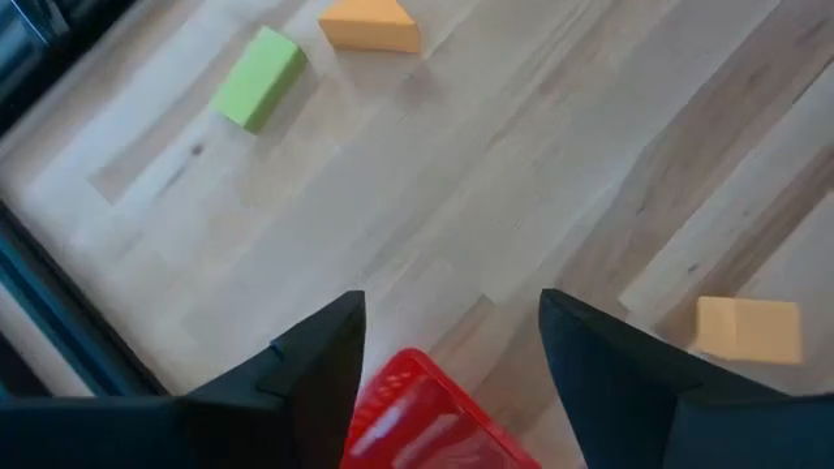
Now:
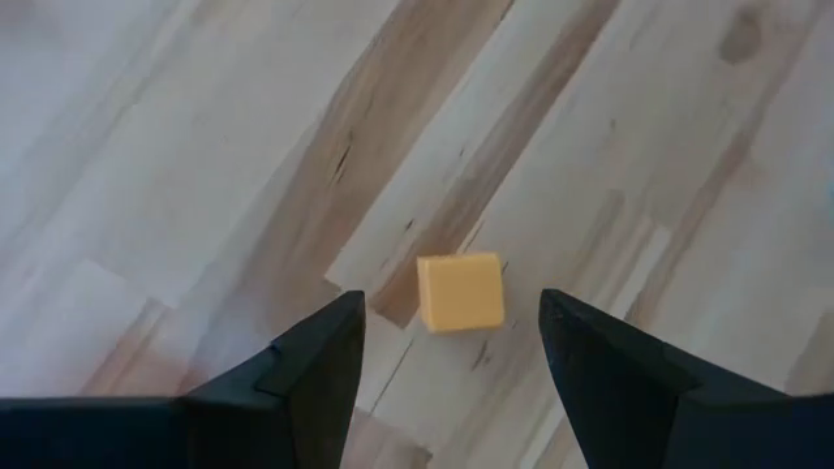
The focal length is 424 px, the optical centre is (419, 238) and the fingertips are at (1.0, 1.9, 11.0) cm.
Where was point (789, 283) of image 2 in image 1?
out of view
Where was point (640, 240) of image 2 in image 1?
out of view
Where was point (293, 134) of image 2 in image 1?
[604, 184]
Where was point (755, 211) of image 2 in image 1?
out of view
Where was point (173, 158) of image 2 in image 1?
[511, 193]
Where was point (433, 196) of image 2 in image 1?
[717, 246]
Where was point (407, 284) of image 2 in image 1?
[687, 316]
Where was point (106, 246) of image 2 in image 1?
[456, 252]
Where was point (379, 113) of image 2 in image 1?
[677, 174]
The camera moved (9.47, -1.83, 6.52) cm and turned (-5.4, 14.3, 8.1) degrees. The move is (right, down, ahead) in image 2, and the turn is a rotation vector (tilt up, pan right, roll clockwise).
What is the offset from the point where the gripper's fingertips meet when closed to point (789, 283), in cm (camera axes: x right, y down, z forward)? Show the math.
Same point in image 1: out of view, so can't triangulate
Estimated depth ≈ 22.2 cm
Right of the camera ≈ 19.7 cm
Down from the camera ≈ 2.4 cm
From the fingertips = (right, down, depth) − fingertips = (19.7, 2.4, 22.2) − (1.0, 1.9, 11.0) = (18.7, 0.5, 11.2) cm
Between the fingers? no
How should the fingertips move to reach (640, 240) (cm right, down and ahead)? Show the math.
Same point in image 1: out of view, so can't triangulate
Estimated depth ≈ 21.1 cm
Right of the camera = (x − centre x) × depth / focal length = (640 − 419) × 21.1 / 424 = 11.0 cm
Down from the camera = (y − centre y) × depth / focal length = (240 − 238) × 21.1 / 424 = 0.1 cm
From the fingertips = (right, down, depth) − fingertips = (11.0, 0.1, 21.1) − (1.0, 1.9, 11.0) = (10.0, -1.8, 10.1) cm
Between the fingers? no
